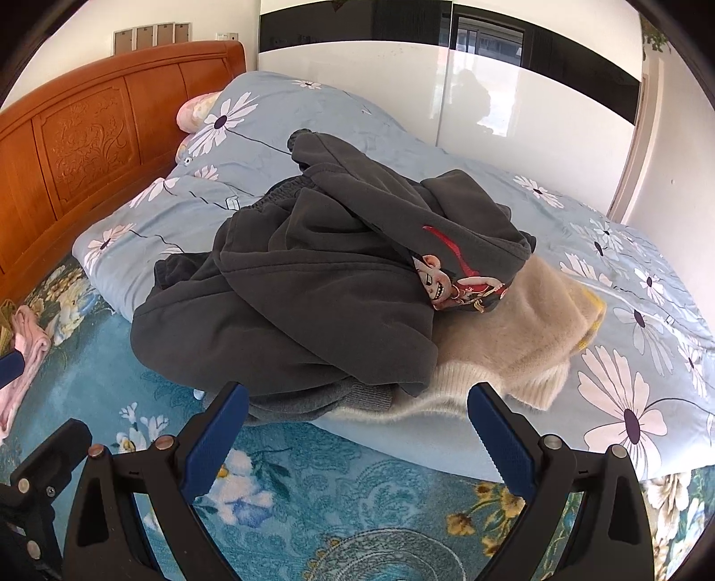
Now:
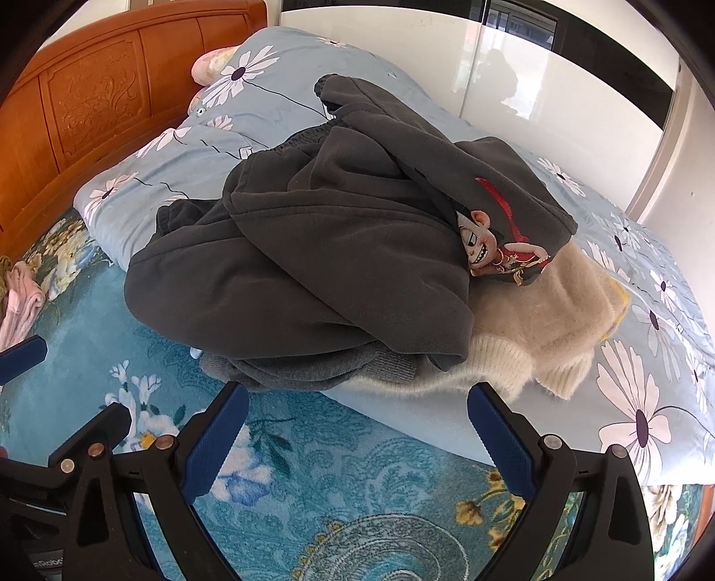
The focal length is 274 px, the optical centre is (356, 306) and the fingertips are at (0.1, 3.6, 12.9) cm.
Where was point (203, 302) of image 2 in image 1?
[202, 350]
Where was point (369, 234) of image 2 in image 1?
[337, 285]
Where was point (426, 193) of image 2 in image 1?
[386, 241]
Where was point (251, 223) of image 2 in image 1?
[238, 280]
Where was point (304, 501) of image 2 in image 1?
[304, 521]
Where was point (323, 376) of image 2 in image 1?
[309, 408]
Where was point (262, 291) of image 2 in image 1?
[253, 338]
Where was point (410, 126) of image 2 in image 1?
[367, 184]
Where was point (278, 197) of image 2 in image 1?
[259, 257]
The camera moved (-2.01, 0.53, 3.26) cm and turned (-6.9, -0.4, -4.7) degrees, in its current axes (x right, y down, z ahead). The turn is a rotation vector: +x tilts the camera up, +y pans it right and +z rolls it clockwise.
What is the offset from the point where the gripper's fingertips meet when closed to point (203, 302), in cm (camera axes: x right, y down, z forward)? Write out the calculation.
Same point in image 1: (202, 350)
Lens distortion: too large to triangulate
Estimated depth ~ 21.3 cm
Right of the camera ~ -13.4 cm
Down from the camera ~ -0.3 cm
Offset = (right, down, depth) - fingertips = (-13.4, -0.3, 21.3) - (0.1, 3.6, 12.9) = (-13.5, -3.9, 8.4) cm
Is that point where the fingertips would close? no
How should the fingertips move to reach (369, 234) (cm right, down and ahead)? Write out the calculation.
Same point in image 1: (337, 285)
Lens distortion: small
Corrected for the turn = (337, 285) rotated by (6.9, 0.4, 4.7) degrees = (342, 250)
Shift in x = 342 - 369 = -27 px
Pixels from centre = 342 - 356 = -14 px
Depth = (focal length * move right - pixels from centre * move ahead) / shift = (274 * (-2.01) - (-14) * 3.26) / (-27) = (-550.74 - (-45.64)) / (-27) = -505.1 / (-27) = 18.7 cm
Right of the camera = (x - centre x) * depth / focal length = (369 - 356) * 18.7 / 274 = 0.9 cm
Down from the camera = (y - centre y) * depth / focal length = (234 - 306) * 18.7 / 274 = -4.9 cm
Offset = (right, down, depth) - fingertips = (0.9, -4.9, 18.7) - (0.1, 3.6, 12.9) = (0.8, -8.5, 5.8) cm
Is that point where the fingertips would close? no
